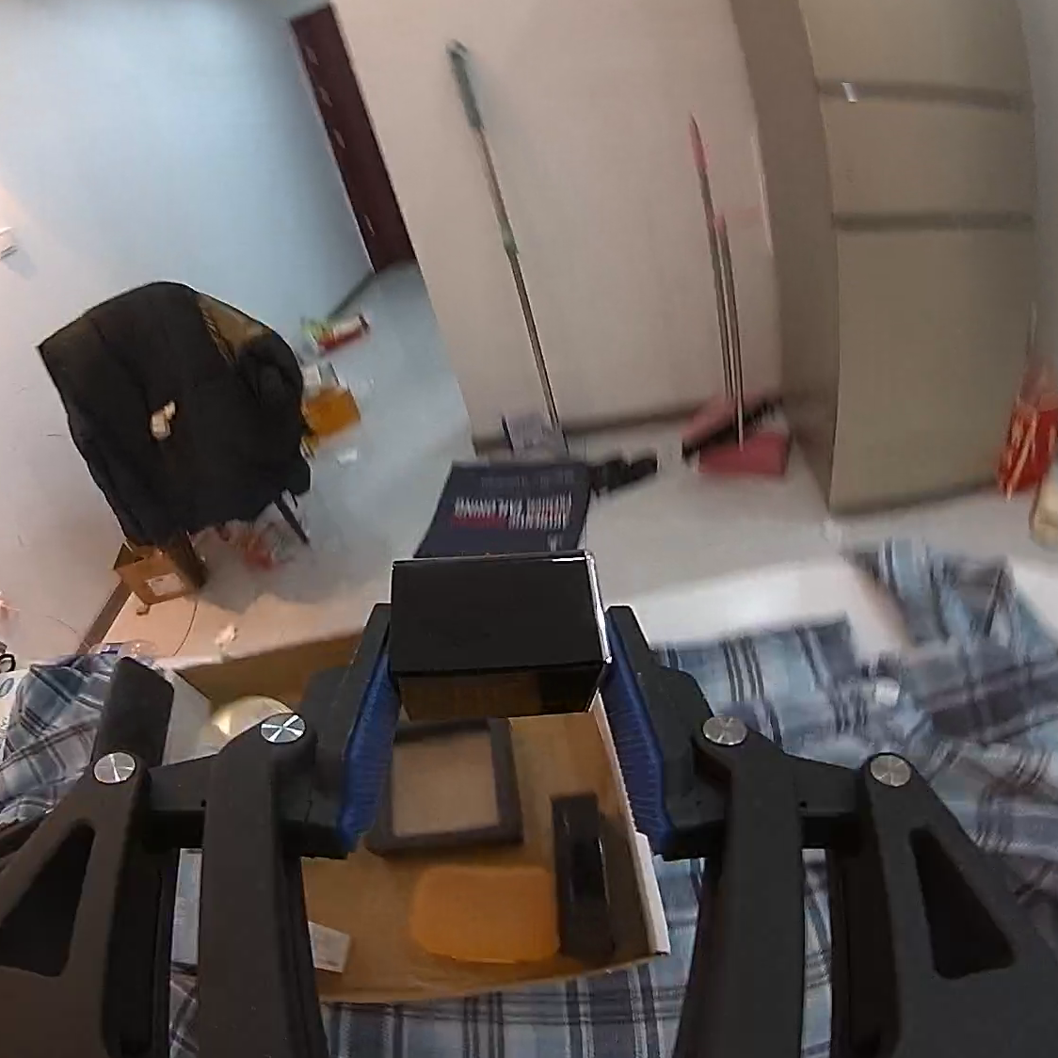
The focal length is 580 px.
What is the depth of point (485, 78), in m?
1.176
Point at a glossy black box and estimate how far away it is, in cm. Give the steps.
Location: (498, 624)
Opposite edges: (389, 642), (603, 633)
Apparent size = √((603 - 389)² + (642 - 633)²) = 214 px
Real size ≈ 3.9 cm
Distance from the camera = focal length × real size / apparent size = 580 × 3.9 / 214 = 10.6 cm
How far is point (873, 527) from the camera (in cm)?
116.3
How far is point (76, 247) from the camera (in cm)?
160.7
